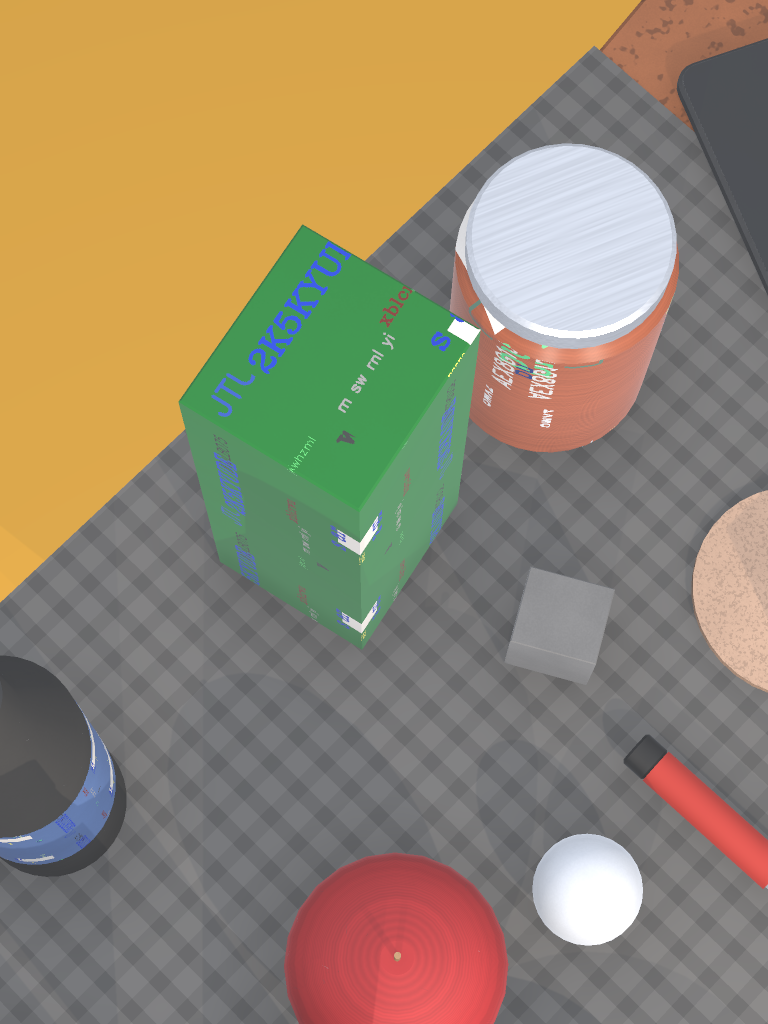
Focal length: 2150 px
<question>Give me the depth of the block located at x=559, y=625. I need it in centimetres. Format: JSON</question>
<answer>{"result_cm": 84.9}</answer>
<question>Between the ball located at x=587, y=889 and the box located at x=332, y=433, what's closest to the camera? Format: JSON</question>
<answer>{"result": "box"}</answer>
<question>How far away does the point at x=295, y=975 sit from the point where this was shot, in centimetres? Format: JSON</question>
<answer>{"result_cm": 79.4}</answer>
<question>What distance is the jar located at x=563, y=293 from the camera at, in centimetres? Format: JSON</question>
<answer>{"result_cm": 78.9}</answer>
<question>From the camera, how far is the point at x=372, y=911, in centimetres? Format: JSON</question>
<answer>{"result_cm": 78.3}</answer>
